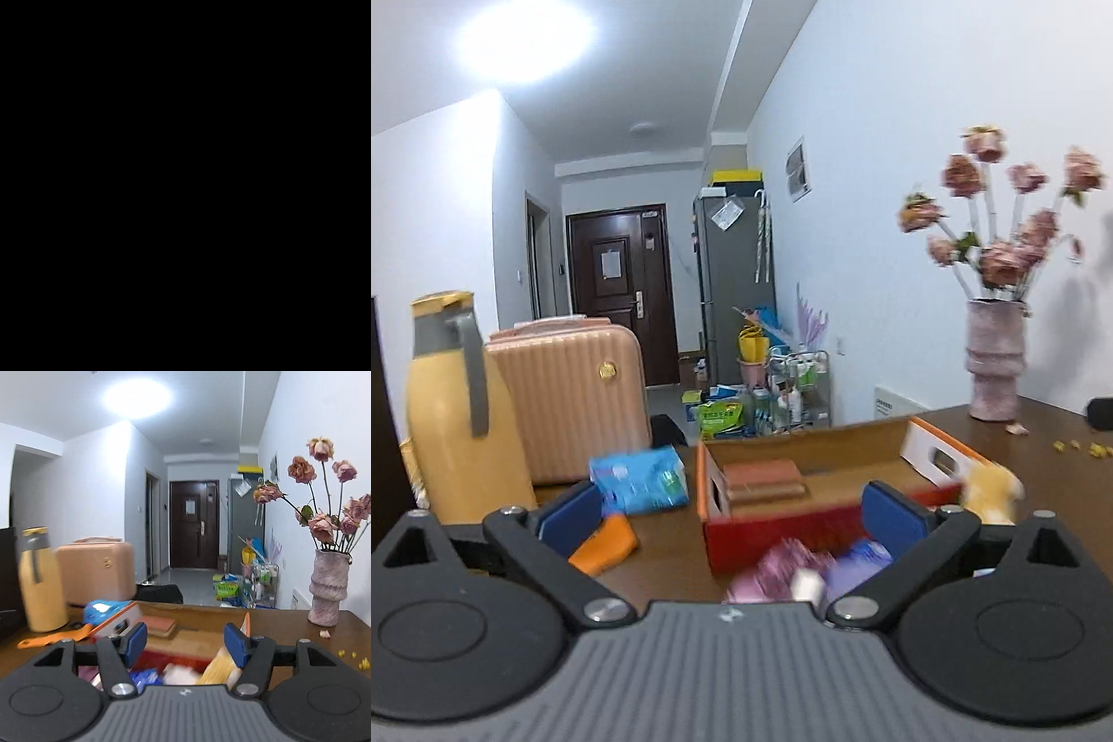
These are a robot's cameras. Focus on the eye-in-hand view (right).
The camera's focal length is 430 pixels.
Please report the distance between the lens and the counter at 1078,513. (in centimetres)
about 37.3 centimetres
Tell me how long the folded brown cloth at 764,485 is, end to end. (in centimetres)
about 9.9 centimetres
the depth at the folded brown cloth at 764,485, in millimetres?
about 529 millimetres
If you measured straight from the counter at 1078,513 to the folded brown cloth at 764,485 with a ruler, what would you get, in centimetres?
about 41.4 centimetres
